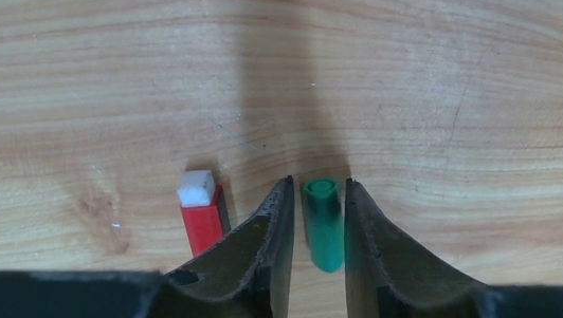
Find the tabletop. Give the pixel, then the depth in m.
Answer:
(503, 90), 0.137 m

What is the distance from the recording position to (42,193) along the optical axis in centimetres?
15.8

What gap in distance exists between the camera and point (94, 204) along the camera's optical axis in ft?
0.524

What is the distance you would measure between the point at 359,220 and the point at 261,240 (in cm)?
2.5

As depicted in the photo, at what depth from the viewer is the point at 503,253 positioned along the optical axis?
0.543 feet

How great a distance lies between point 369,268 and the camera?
8.1 cm

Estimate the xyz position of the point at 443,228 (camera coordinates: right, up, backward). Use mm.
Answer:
(58, -25, -161)

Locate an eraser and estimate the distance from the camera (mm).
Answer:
(202, 214), 145 mm

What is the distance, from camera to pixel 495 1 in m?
0.125

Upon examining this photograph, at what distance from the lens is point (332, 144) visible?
0.481 feet

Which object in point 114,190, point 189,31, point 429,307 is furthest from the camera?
point 114,190

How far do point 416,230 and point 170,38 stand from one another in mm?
104

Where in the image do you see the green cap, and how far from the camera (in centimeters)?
(324,232), 15.1 centimeters

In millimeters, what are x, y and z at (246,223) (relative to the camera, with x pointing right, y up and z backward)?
(-8, -15, -107)

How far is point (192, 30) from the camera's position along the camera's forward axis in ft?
0.433

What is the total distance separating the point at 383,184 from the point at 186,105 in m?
0.069

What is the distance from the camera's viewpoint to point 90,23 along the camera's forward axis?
132 millimetres

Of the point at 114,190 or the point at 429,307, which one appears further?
the point at 114,190

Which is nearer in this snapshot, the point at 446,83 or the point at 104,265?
the point at 446,83

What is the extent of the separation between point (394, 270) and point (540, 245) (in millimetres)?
115
